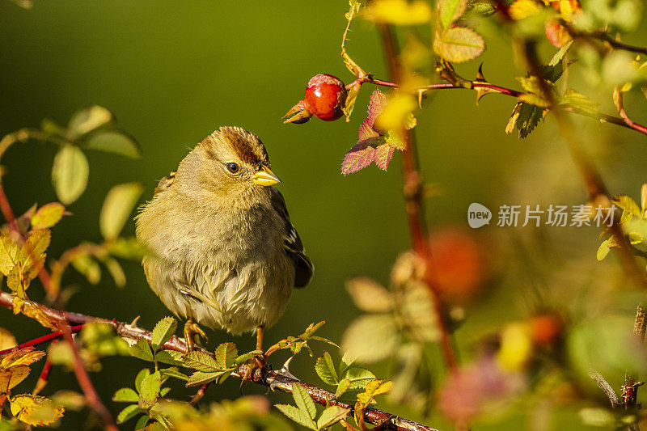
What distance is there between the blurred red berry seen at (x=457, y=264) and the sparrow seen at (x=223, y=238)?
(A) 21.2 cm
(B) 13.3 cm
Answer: (A) 21.2 cm
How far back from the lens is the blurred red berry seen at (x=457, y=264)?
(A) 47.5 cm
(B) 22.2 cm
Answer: (B) 22.2 cm
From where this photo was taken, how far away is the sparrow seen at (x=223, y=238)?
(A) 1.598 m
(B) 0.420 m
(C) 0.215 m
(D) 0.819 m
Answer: (B) 0.420 m
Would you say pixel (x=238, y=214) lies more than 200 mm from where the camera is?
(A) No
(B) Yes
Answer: (B) Yes
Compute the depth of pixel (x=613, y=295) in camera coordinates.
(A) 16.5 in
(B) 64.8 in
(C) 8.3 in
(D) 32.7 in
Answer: (C) 8.3 in
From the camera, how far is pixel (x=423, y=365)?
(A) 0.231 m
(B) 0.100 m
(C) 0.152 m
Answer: (A) 0.231 m
